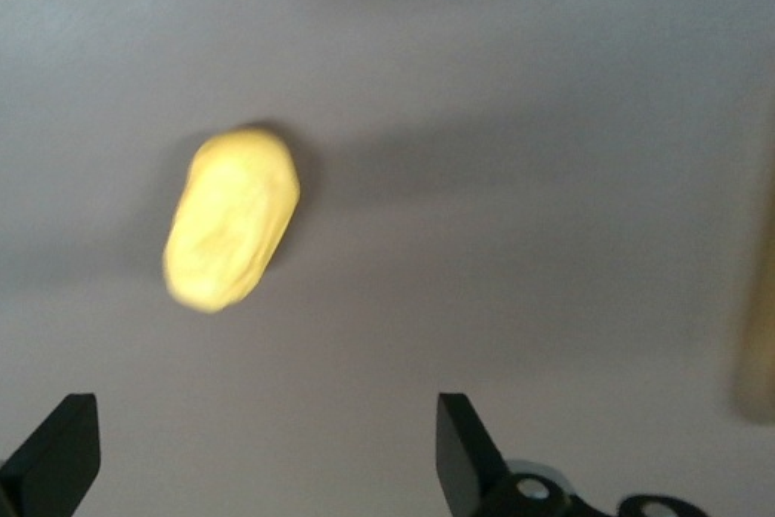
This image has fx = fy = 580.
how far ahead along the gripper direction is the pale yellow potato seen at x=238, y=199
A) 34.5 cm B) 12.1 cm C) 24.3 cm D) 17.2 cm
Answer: B
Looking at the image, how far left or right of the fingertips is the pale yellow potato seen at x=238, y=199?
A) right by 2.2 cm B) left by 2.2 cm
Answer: B
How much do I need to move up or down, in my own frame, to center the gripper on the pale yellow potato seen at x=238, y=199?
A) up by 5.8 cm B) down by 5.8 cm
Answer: A
